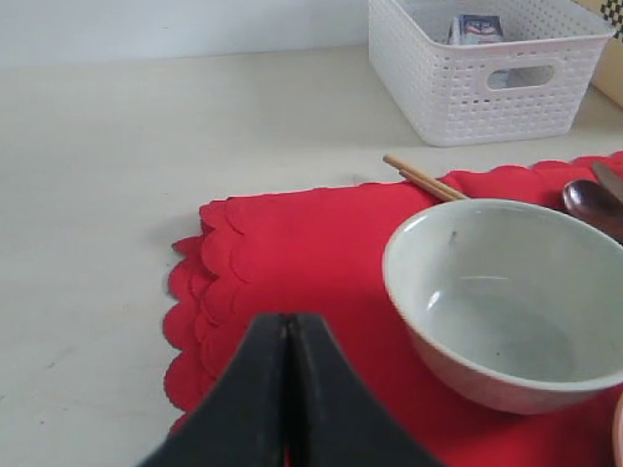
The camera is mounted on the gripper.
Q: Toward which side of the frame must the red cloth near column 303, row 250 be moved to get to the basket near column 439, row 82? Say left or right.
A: Right
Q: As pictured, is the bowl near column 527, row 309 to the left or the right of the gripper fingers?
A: Right
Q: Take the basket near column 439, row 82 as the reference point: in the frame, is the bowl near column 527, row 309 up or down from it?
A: Down
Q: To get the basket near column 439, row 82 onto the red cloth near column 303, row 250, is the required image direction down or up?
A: Down
